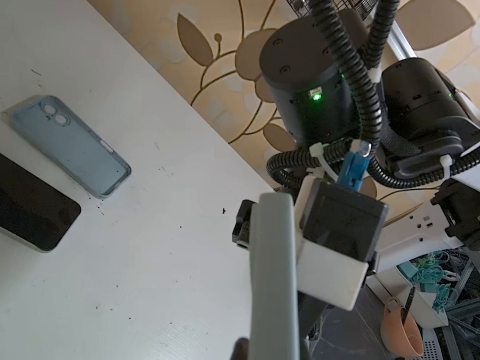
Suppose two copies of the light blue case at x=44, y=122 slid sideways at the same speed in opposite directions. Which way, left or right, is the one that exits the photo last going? Right.
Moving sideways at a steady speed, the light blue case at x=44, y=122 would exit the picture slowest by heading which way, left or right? Right.
